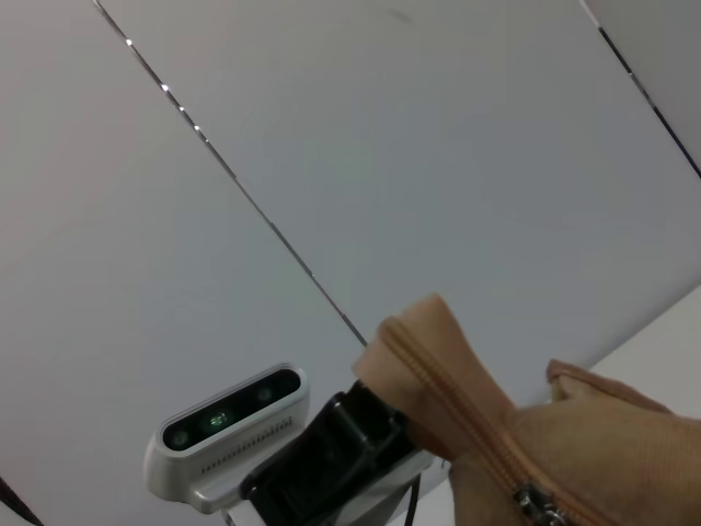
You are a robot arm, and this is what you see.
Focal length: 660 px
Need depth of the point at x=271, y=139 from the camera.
From the lens, the point at x=271, y=139 is about 0.705 metres away.

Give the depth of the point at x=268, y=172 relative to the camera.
The camera depth at the point at x=268, y=172 is 0.709 metres.

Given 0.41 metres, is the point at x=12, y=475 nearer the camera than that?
no

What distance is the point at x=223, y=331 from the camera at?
Looking through the camera, the point at x=223, y=331 is about 0.724 metres away.

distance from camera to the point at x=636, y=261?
Seen from the camera, the point at x=636, y=261 lies at a depth of 0.782 metres.

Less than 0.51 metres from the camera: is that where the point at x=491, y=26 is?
no

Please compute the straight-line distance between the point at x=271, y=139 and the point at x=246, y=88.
The segment joining the point at x=271, y=139 and the point at x=246, y=88 has a length of 0.057 metres.

